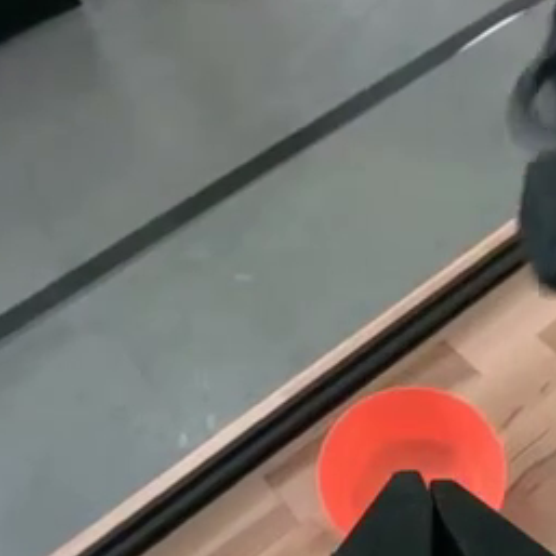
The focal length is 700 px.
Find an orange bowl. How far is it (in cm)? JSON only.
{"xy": [412, 429], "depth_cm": 47.8}
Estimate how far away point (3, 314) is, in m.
1.687
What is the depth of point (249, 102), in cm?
201.8
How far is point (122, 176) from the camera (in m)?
1.902
